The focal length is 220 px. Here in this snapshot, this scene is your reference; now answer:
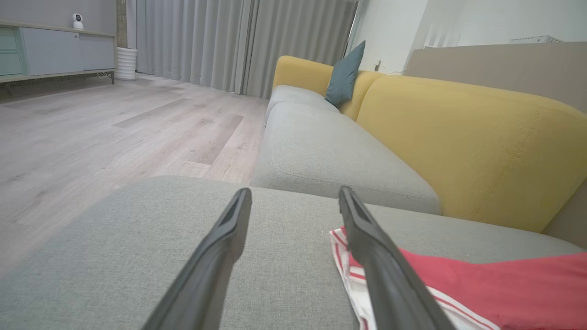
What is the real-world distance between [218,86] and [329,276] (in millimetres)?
3733

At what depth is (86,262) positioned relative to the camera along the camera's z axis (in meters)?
0.224

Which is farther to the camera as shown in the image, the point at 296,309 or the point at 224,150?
the point at 224,150

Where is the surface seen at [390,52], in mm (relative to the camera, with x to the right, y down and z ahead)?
(848, -1081, 1941)

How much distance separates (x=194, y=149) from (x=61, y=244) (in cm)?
118.6

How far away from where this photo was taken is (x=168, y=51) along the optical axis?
10.584 feet

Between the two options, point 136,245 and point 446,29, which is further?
point 446,29

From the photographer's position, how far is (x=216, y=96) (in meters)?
2.942

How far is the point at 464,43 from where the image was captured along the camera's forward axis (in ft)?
4.825

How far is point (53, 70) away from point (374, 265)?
2602mm

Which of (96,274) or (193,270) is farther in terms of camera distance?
(96,274)

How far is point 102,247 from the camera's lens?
24.4 cm

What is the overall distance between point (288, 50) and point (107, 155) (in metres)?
2.967

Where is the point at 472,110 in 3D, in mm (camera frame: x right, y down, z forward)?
(558, -202, 682)

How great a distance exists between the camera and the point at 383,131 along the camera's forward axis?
1187 mm

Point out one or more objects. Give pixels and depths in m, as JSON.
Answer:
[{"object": "blue pillow", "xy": [345, 75], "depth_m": 1.762}, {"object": "wooden floor", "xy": [92, 128], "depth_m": 1.314}, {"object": "garment", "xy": [481, 284], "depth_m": 0.269}]

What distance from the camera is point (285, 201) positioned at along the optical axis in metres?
0.405

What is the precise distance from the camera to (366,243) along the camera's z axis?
0.077 m
